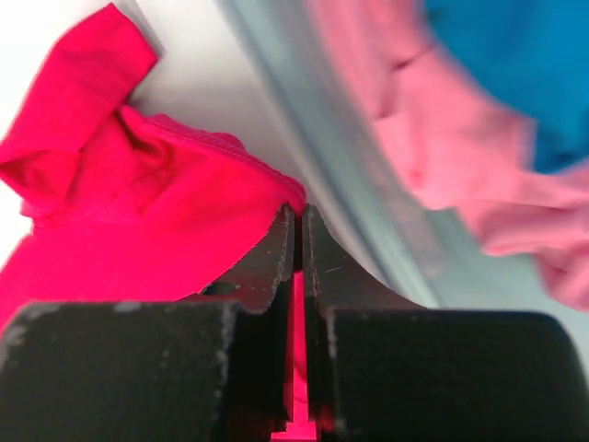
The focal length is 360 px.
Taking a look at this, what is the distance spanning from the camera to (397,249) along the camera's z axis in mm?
199

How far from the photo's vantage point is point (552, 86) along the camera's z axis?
0.12m

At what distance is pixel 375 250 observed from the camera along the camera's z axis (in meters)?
0.20

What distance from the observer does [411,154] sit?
168 mm

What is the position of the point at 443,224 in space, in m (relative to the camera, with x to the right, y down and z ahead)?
(0.075, 0.007, 0.193)

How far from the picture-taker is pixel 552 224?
0.16 metres

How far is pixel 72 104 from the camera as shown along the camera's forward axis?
0.17 m

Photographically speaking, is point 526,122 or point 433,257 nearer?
point 526,122

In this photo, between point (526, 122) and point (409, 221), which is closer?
point (526, 122)

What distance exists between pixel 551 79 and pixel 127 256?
20.7cm

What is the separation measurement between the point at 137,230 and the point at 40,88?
82 millimetres

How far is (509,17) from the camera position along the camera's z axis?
12.2 centimetres

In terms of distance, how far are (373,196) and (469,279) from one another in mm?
72

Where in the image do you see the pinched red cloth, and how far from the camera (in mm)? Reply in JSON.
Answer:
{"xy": [139, 231], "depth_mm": 187}

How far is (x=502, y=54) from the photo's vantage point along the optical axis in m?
0.13

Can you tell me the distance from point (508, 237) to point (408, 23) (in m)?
0.11

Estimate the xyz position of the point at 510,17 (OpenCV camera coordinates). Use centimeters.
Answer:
(7.1, -6.7, 12.2)
